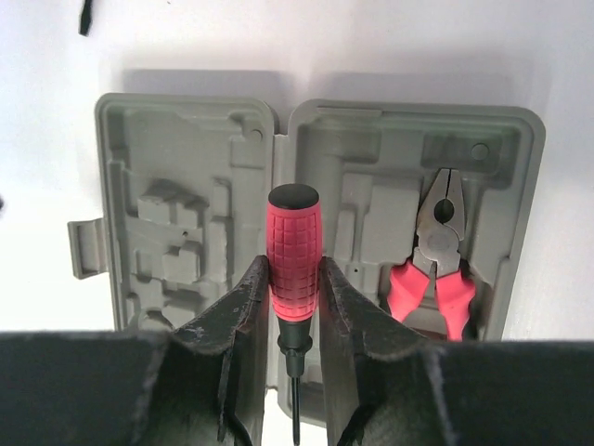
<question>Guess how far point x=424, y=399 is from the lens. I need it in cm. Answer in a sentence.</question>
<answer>Point x=424, y=399 is at a depth of 3.1 cm.</answer>
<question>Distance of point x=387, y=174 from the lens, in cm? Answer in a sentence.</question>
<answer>From where the picture was taken, point x=387, y=174 is about 19.5 cm away.</answer>
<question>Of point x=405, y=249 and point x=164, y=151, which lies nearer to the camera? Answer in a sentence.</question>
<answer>Of point x=405, y=249 and point x=164, y=151, nearest the camera position is point x=405, y=249.</answer>
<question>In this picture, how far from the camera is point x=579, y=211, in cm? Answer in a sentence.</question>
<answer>Point x=579, y=211 is at a depth of 18.4 cm.</answer>
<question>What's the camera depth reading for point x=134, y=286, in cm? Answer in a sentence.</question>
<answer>Along the camera's viewing axis, point x=134, y=286 is 26.9 cm out.</answer>
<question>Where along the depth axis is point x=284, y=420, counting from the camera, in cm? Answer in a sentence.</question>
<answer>Along the camera's viewing axis, point x=284, y=420 is 27.0 cm out.</answer>
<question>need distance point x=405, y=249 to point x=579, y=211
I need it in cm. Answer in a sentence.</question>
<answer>The direct distance between point x=405, y=249 and point x=579, y=211 works out to 9.0 cm.</answer>
